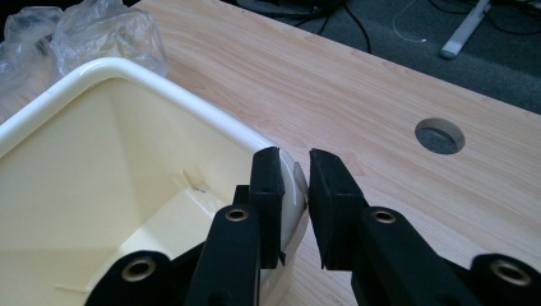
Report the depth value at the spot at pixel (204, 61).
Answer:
It's 15.7 inches away.
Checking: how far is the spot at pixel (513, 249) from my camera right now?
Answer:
I'd say 9.1 inches.
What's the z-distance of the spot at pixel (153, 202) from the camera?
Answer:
Maybe 10.3 inches.
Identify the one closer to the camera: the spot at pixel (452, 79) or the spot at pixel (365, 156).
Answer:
Closer: the spot at pixel (365, 156)
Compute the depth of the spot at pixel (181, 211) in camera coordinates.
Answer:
Somewhere near 10.5 inches.
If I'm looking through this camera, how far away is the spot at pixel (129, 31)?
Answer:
Roughly 9.2 inches.
